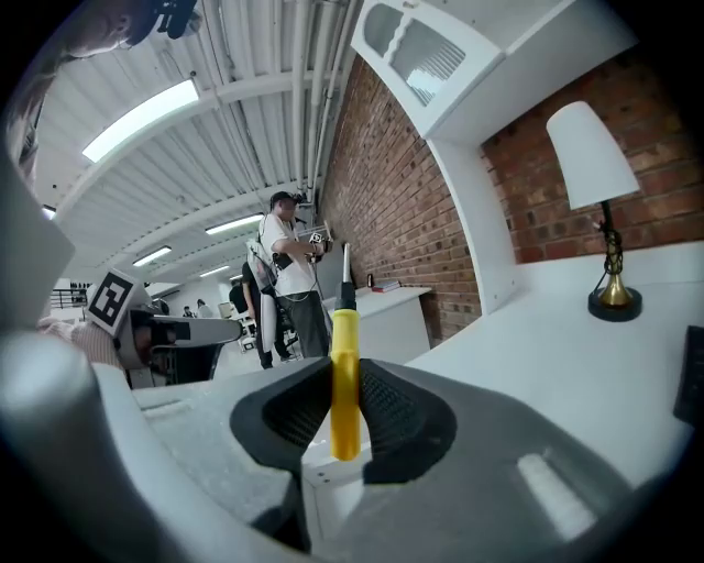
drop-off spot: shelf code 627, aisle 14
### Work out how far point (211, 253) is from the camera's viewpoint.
3.77 metres.

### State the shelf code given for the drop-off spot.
The shelf code for the drop-off spot is 627.

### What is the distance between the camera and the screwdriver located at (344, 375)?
0.10 metres.

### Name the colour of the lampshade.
The lampshade is white.

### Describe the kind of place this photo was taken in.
It is a large indoor room with a brick wall, a corrugated ceiling and white desks.

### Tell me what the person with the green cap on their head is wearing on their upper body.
The standing person's cap is dark rather than green, and they are wearing a white T-shirt.

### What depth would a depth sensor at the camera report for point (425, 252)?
0.94 metres.

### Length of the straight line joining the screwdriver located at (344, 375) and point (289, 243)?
1.08 metres.

